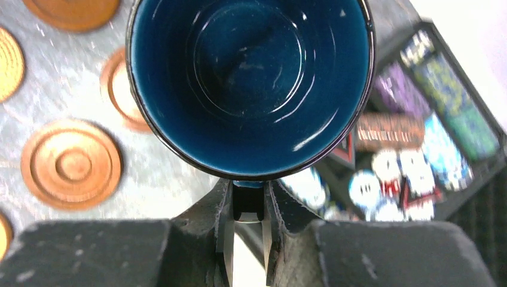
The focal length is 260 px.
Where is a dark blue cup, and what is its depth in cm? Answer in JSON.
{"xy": [250, 69], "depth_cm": 13.4}
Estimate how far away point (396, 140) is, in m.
0.283
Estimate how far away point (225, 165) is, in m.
0.104
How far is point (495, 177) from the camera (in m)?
0.331
